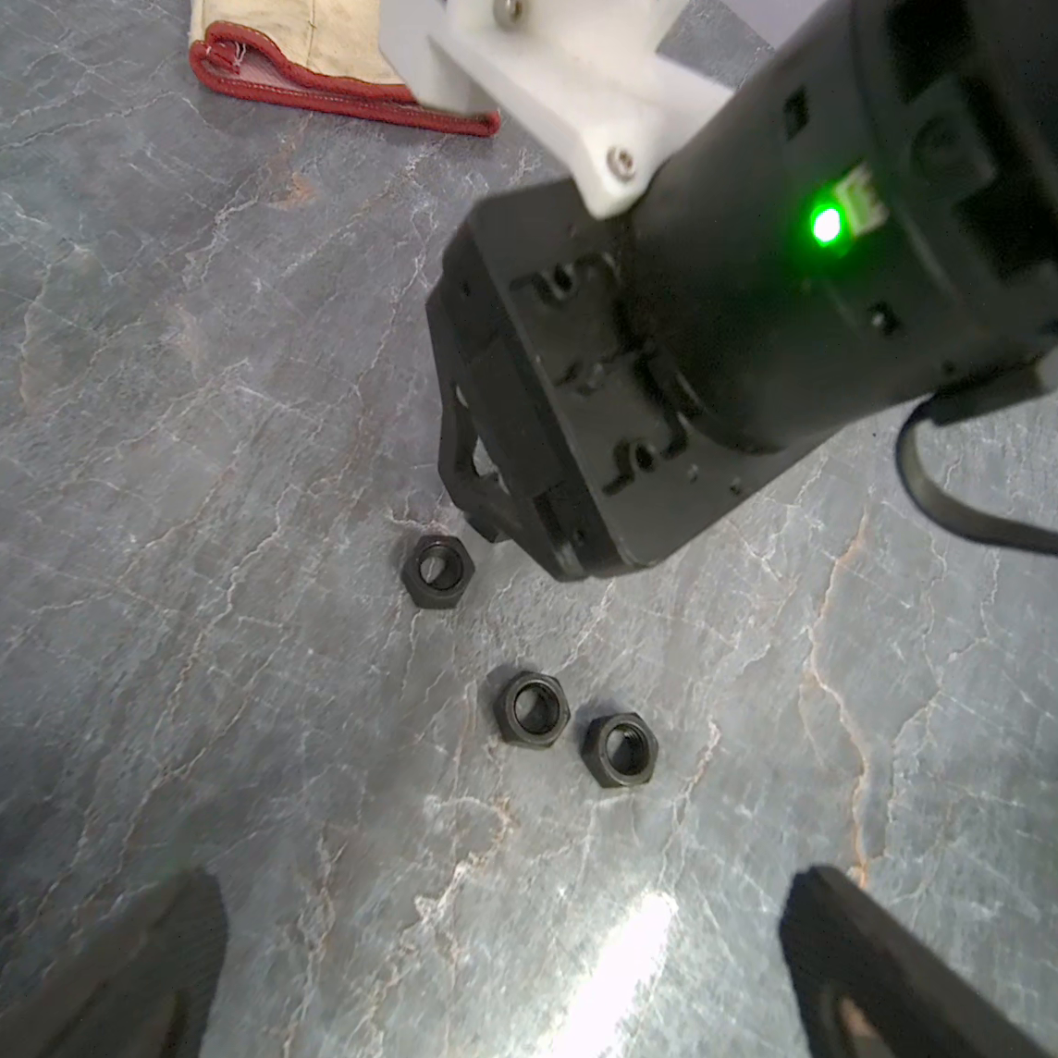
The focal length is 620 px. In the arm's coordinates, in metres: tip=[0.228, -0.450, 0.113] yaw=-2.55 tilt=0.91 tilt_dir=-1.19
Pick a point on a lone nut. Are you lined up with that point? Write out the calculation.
Lone nut: at (435, 572)
Where the gripper would land if lowered vertically: (409, 869)
Error right in the picture: about 0.003 m
Error up in the picture: about 0.086 m
Picture right, in the arm's axes = (cos(yaw), sin(yaw)) = (cos(-2.55), sin(-2.55)) = (-0.830, -0.558)
Picture up, in the arm's axes = (-sin(yaw), cos(yaw)) = (0.558, -0.830)
Move = error right * picture right + error up * picture up = 0.003 * (-0.830, -0.558) + 0.086 * (0.558, -0.830) = (0.045, -0.073) m
New position = tip + move = (0.228, -0.450) + (0.045, -0.073) = (0.273, -0.523) m
Distance to move = sqrt(0.045^2 + (-0.073)^2) = 0.086 m
Lined up (within 0.02 m)? 0.086 >= 0.02, so no
